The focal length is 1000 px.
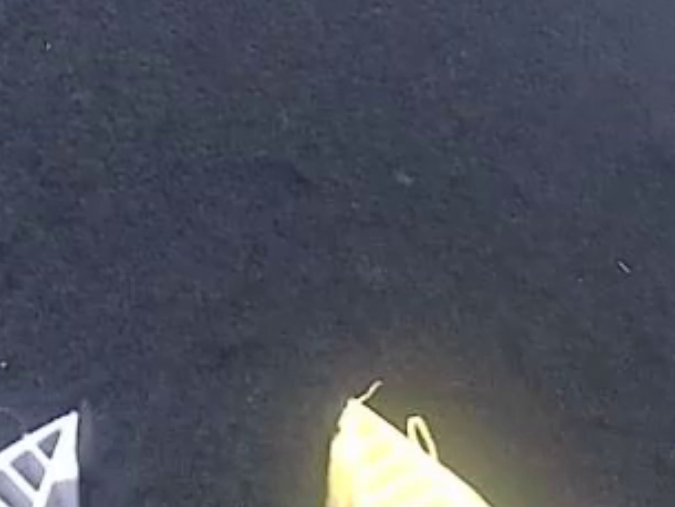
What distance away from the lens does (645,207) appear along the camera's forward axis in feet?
0.95

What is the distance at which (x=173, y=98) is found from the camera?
0.24 meters

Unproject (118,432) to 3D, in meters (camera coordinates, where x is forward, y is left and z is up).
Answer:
(0.189, 0.042, -0.034)

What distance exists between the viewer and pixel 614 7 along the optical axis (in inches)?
13.26

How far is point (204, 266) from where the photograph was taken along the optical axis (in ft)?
0.71

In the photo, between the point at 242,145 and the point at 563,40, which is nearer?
the point at 242,145

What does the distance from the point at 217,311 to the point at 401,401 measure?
4.5 centimetres

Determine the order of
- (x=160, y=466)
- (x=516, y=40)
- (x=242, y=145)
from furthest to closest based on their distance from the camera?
1. (x=516, y=40)
2. (x=242, y=145)
3. (x=160, y=466)

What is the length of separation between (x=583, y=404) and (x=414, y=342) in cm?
4.3

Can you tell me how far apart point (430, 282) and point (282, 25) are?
0.264ft

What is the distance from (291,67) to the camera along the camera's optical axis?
0.26 meters

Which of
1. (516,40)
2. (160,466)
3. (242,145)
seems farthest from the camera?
(516,40)

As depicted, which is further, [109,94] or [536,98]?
[536,98]

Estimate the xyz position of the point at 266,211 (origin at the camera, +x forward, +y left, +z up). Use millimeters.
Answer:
(233, 16, 10)

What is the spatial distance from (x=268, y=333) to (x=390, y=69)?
9.5cm

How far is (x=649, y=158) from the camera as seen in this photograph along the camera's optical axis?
30.3cm

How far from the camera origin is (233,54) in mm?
256

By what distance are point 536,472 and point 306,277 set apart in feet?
0.21

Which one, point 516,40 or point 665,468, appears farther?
point 516,40

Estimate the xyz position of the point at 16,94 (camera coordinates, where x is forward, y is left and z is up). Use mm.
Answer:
(221, 72, 36)

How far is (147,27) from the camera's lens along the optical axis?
24.8cm

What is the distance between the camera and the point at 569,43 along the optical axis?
317mm
